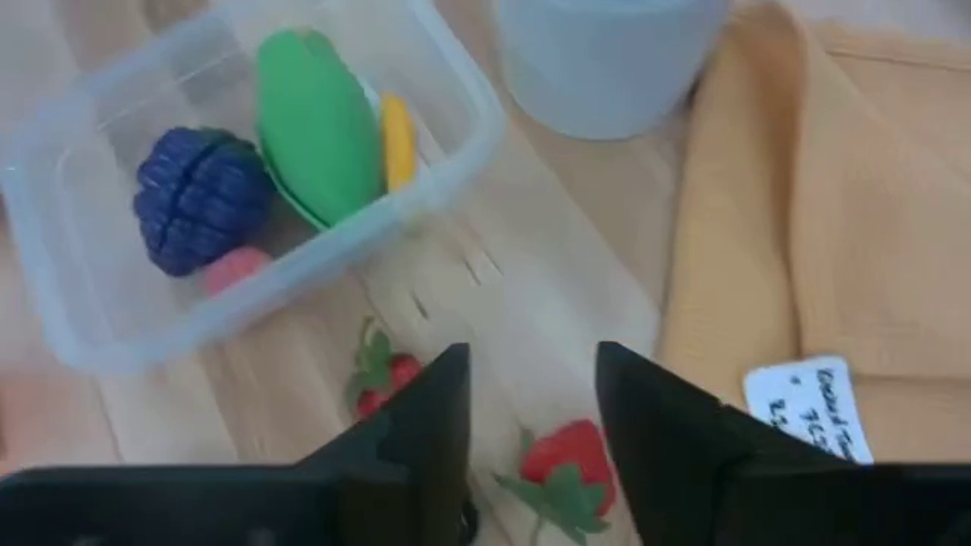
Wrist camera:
Please give the horizontal and the vertical move that line up the jaws with the strawberry seen at x=565, y=484. In millimeters, please. Roughly is fine. Leave out the unit. Count right and up as positive.
=> (+15, -67)
What movement along the gripper's own three axes takes its tips to the white tag (millimeters)? Roughly is fine. Leave out the unit. Count right and up and forward as positive.
=> (+102, -49, +54)
Still short of the strawberry seen at x=565, y=484 after the jaws advance 60 mm straight ahead?
=> no
